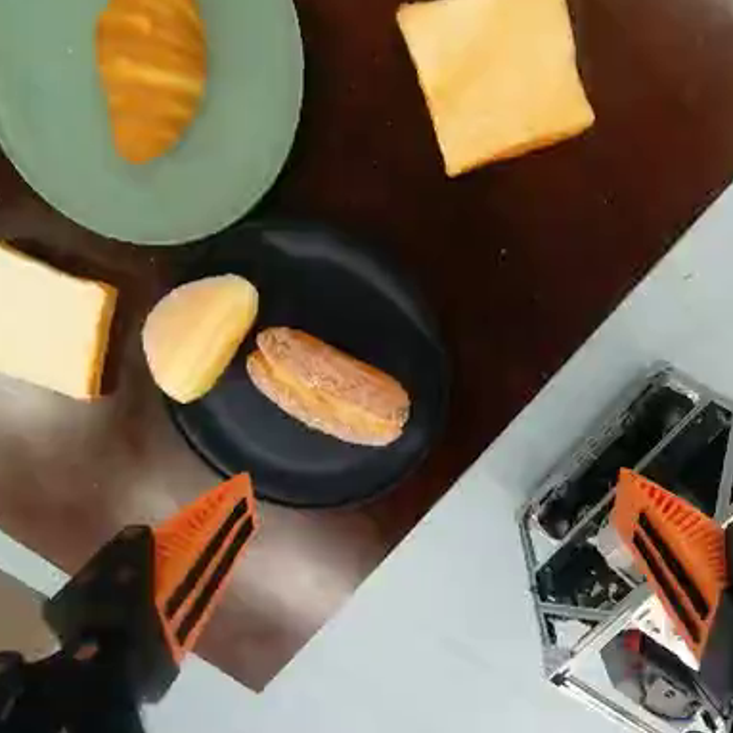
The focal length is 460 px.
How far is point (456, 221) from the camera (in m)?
0.37
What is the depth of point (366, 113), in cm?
34.9
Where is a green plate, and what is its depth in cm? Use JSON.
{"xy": [23, 20], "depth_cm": 33.3}
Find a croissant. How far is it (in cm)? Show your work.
Position in the image: (150, 60)
Edges: (96, 59), (206, 41)
Size in the image = √((206 − 96)² + (59 − 41)²) = 111 px
Real size ≈ 8.2 cm
Distance from the camera = focal length × real size / size in the image = 460 × 8.2 / 111 = 34.0 cm
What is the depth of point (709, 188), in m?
0.35
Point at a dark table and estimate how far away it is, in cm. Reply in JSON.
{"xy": [456, 282], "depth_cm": 38.3}
